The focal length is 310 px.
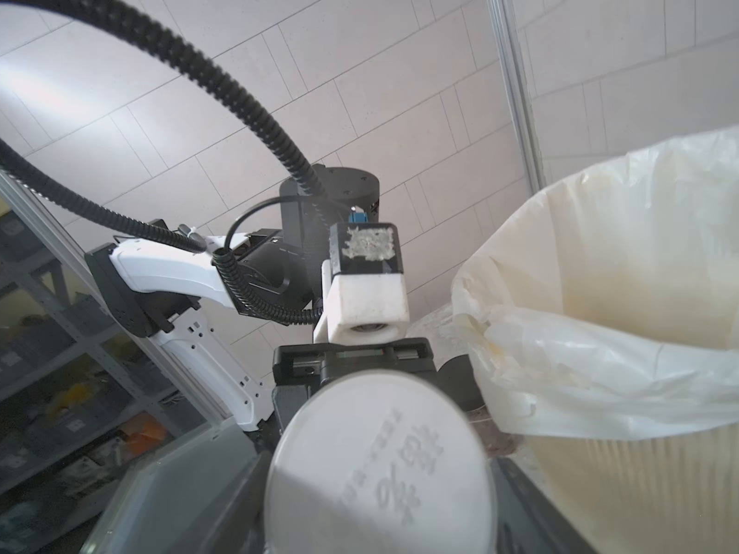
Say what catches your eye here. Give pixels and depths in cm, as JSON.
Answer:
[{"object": "white lid", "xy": [377, 460], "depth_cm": 7.9}]

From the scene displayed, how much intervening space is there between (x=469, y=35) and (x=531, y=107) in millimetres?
204

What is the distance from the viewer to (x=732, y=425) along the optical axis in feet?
0.424

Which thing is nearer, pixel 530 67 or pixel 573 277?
pixel 573 277

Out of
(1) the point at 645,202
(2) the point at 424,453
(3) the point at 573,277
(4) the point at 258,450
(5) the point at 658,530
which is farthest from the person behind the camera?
(4) the point at 258,450

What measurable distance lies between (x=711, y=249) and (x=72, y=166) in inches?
40.14

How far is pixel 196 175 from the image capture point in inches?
27.90

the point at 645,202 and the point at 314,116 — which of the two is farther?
the point at 314,116

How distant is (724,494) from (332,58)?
2.629 feet

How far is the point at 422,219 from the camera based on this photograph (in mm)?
809

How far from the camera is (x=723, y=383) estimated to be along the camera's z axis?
10.9 centimetres

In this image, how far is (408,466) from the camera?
78 millimetres

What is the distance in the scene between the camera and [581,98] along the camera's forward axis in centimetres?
60.5

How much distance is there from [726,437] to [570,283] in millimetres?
219

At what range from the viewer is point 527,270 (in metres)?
0.290

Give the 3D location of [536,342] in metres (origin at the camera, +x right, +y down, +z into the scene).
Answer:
(0.089, 0.033, 0.161)

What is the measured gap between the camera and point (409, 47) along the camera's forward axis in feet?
2.289

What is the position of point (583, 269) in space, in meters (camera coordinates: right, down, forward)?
(0.238, -0.007, 0.339)
